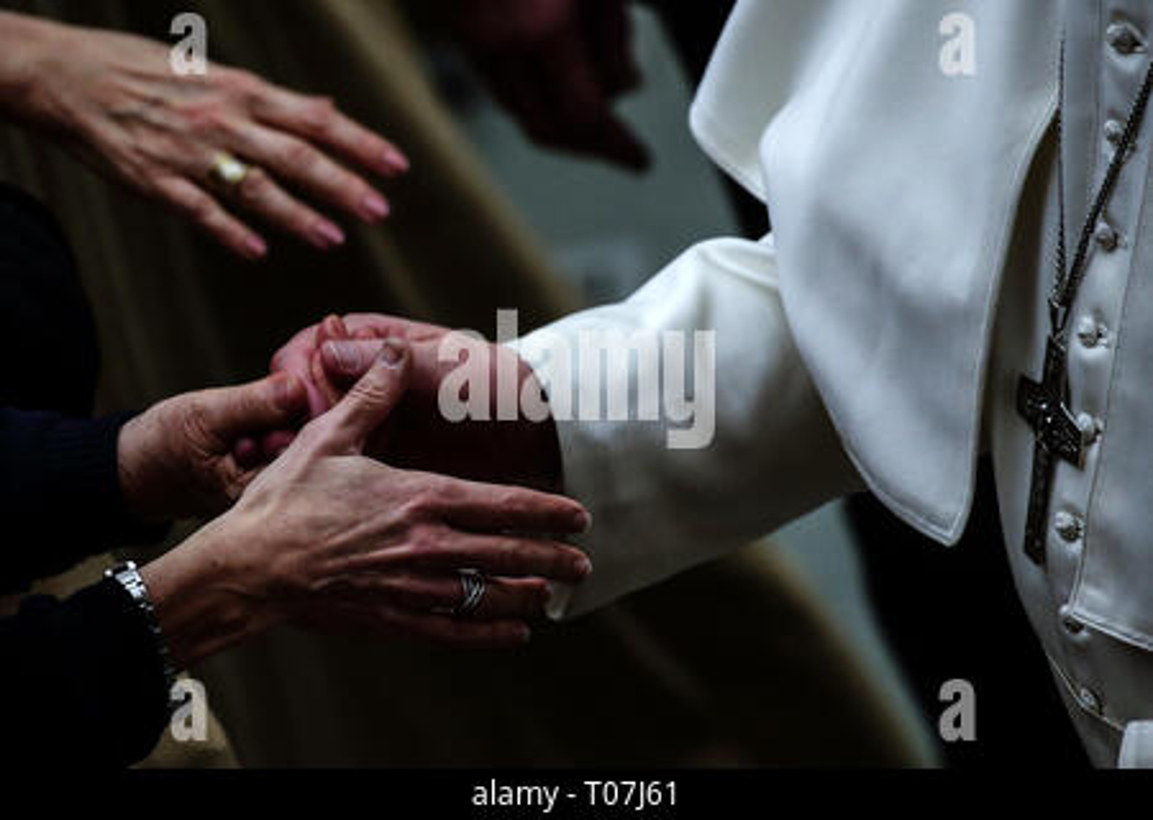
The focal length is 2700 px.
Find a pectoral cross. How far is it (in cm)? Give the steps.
Location: (1049, 439)
Edge pixels: (1038, 562), (1054, 339)
Size in pixels = sqrt((1054 - 1038)^2 + (562 - 339)^2) = 224 px
Actual size: about 10.5 cm
Depth = focal length * actual size / size in pixels = 2700 * 10.5 / 224 = 126.6 cm
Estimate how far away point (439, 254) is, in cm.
183.3
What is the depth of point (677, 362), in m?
1.452
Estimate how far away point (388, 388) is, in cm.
138.9
